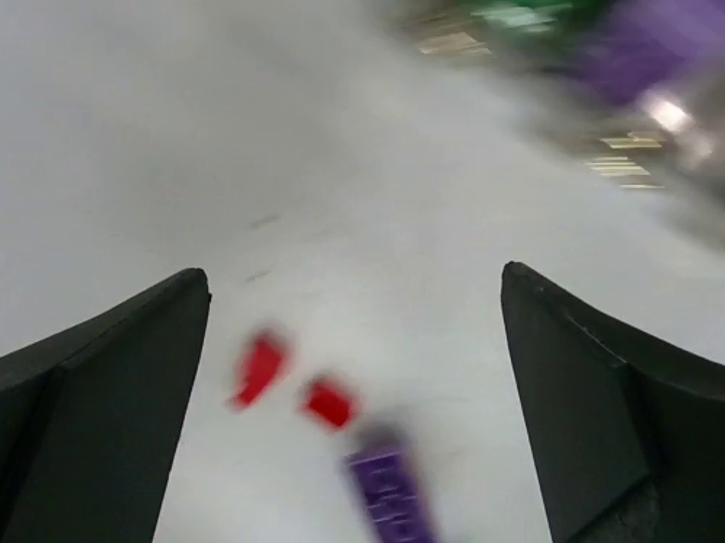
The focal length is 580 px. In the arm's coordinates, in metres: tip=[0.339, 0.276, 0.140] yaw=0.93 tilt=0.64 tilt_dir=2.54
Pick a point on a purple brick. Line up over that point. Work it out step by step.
Purple brick: pixel (382, 475)
Where the gripper would land: (370, 188)
Offset right in the image ~ 0.005 m
Offset up in the image ~ -0.139 m
Image right, in the arm's axes = (cos(yaw), sin(yaw)) = (cos(0.93), sin(0.93)) = (0.598, 0.802)
Image up, in the arm's axes = (-sin(yaw), cos(yaw)) = (-0.802, 0.598)
Move = offset right * image right + offset up * image up = 0.005 * (0.598, 0.802) + (-0.139) * (-0.802, 0.598) = (0.114, -0.079) m
Goal = tip + move = (0.339, 0.276) + (0.114, -0.079) = (0.453, 0.197) m
Distance to move = sqrt(0.114**2 + (-0.079)**2) = 0.139 m
Lined up already (within 0.02 m)? 0.139 >= 0.02, so no
